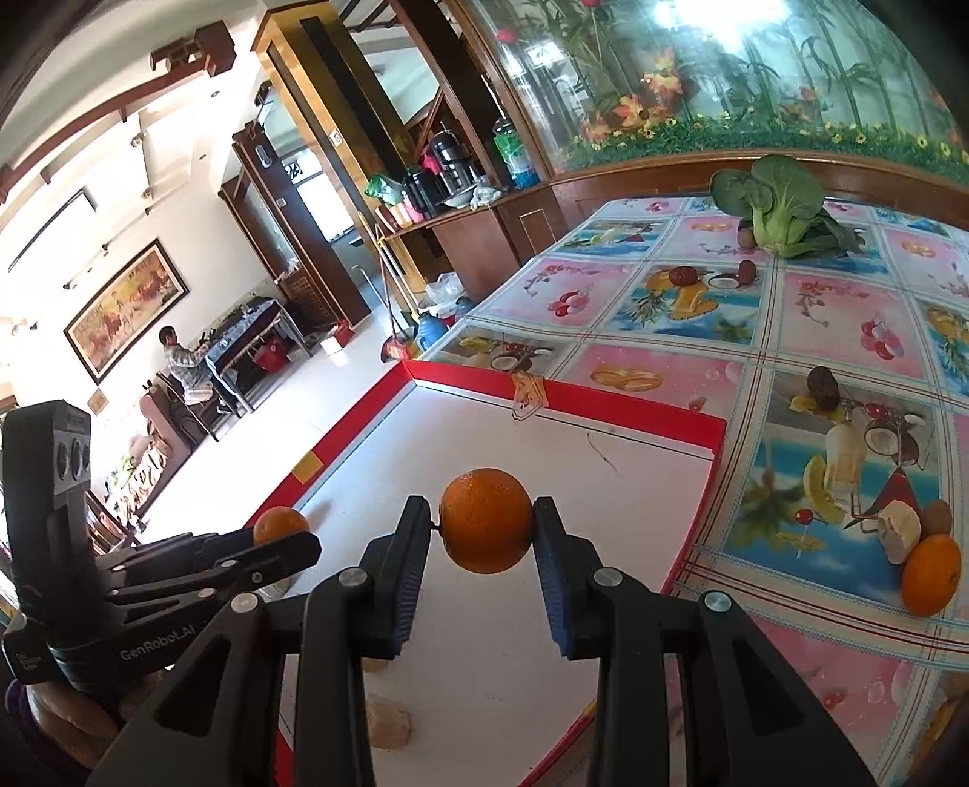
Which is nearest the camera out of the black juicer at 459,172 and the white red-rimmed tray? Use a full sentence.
Depth-wise, of the black juicer at 459,172 and the white red-rimmed tray, the nearer is the white red-rimmed tray.
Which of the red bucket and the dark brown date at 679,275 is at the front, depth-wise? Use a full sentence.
Of the red bucket and the dark brown date at 679,275, the lower depth value goes to the dark brown date.
